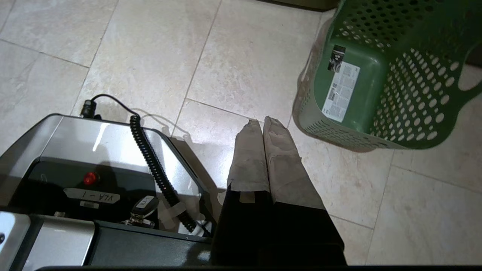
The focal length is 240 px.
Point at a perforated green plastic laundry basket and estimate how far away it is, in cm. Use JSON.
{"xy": [395, 75], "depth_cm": 70.9}
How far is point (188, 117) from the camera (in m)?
0.777
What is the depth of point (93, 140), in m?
0.510
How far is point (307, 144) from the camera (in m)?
0.761
